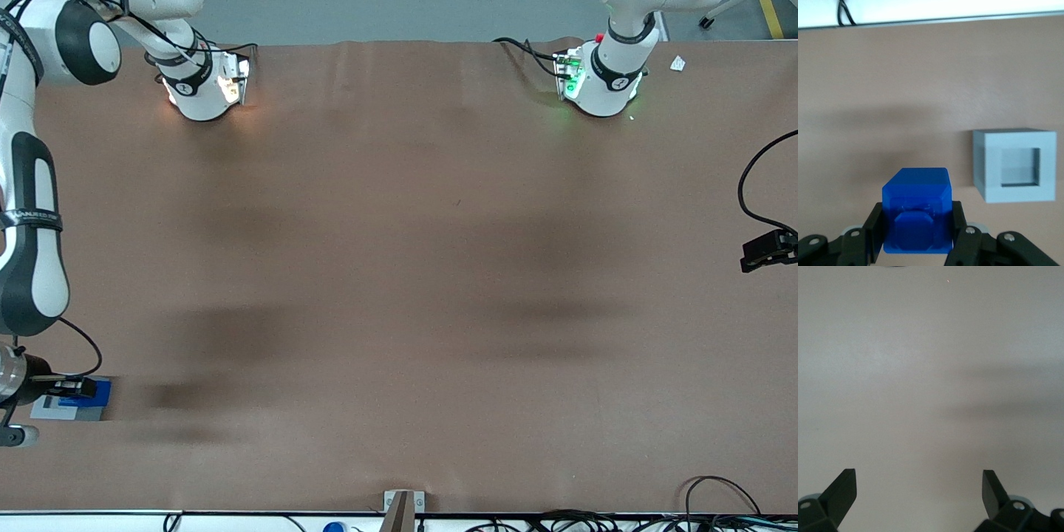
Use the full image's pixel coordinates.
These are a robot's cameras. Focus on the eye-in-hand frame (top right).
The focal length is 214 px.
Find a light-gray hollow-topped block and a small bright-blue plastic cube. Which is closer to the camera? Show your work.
Light-gray hollow-topped block: pixel (1014, 164), depth ≈ 27.7 cm
Small bright-blue plastic cube: pixel (918, 209), depth ≈ 13.0 cm
Depths: 13.0 < 27.7
Closer to the camera: small bright-blue plastic cube
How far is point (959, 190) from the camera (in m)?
0.35
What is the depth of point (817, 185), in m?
0.34
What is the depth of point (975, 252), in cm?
8.5
